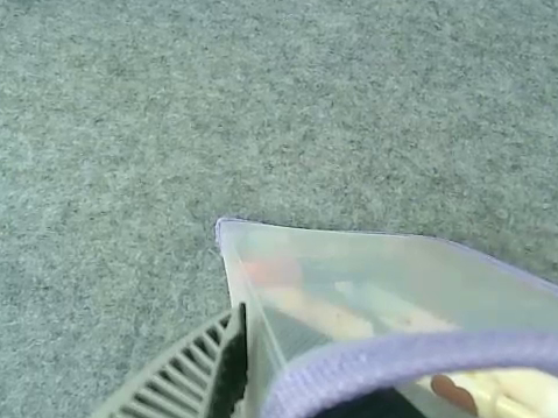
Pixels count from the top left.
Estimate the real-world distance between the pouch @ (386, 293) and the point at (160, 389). 6 inches.
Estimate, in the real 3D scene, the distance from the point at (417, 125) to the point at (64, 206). 8 inches.
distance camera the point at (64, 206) 12 inches.
